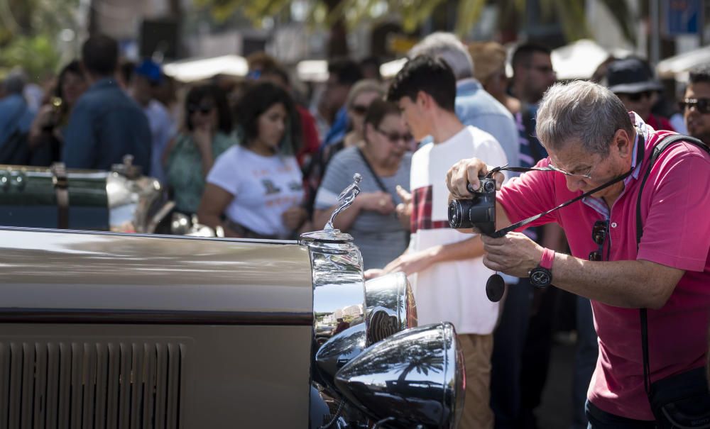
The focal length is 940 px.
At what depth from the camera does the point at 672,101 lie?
11.3m

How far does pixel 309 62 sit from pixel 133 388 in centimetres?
1975

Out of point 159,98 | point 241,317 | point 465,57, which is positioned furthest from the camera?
point 159,98

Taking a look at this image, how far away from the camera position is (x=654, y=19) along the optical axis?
32.9 ft

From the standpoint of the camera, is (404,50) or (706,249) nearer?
(706,249)

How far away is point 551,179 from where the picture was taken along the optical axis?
297 centimetres

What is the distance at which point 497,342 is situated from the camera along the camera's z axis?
477 cm

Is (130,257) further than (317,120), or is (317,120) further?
(317,120)

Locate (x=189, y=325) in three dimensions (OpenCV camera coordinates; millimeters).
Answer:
(-407, 272, 2307)

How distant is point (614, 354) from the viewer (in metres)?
2.76

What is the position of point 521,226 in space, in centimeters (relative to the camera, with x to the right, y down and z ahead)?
(47, 3, 267)

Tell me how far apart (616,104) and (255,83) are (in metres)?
3.47

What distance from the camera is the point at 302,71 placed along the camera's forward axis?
20.6m

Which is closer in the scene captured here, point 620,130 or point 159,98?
point 620,130

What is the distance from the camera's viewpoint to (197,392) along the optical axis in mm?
2312

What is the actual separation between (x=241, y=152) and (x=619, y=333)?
127 inches

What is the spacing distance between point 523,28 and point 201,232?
2321cm

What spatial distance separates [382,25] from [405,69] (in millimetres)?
26658

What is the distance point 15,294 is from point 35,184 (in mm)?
2316

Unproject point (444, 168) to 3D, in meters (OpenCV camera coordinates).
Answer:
(0.37, -0.19, 3.88)

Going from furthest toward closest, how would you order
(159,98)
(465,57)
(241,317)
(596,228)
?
1. (159,98)
2. (465,57)
3. (596,228)
4. (241,317)

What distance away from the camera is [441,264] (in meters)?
3.89

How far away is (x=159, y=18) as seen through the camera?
18391 mm
